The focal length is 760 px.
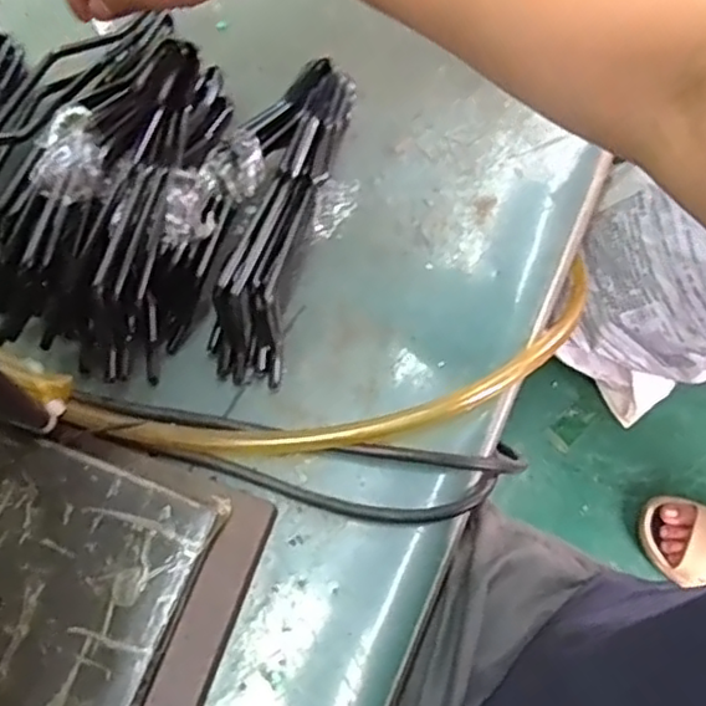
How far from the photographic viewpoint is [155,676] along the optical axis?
393 mm

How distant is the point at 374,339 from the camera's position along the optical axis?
49.3 cm

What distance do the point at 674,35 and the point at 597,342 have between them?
81.2 cm

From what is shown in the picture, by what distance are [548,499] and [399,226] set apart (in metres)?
0.78

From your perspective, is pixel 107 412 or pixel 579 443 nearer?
pixel 107 412

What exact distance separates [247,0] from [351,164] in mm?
151

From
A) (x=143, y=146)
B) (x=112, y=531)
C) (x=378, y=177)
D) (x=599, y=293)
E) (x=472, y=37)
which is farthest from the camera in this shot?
(x=599, y=293)

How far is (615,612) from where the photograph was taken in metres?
0.49

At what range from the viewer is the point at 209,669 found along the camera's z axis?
0.41m

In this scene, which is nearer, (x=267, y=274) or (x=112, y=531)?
(x=112, y=531)

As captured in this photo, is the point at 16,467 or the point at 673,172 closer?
the point at 673,172

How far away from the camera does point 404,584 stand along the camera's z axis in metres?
0.44

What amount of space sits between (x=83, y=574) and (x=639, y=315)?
2.629 feet

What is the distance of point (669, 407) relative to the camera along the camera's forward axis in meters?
1.21

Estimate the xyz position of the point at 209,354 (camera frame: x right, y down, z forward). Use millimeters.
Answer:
(-92, 2, 480)

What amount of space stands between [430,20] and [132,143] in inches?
7.52

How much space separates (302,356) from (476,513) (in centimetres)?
19.4

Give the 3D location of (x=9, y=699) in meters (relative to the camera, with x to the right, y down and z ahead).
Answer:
(-0.178, 0.180, 0.378)

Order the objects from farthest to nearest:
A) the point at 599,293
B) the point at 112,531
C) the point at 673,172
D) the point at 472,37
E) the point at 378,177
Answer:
the point at 599,293 > the point at 378,177 > the point at 112,531 > the point at 472,37 > the point at 673,172

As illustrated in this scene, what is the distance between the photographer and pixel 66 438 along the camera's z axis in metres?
0.44

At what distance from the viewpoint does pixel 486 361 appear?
47.8 cm

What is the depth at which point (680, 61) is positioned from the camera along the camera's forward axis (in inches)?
11.61

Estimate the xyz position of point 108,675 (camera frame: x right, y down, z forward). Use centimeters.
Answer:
(-12.8, 17.0, 38.5)
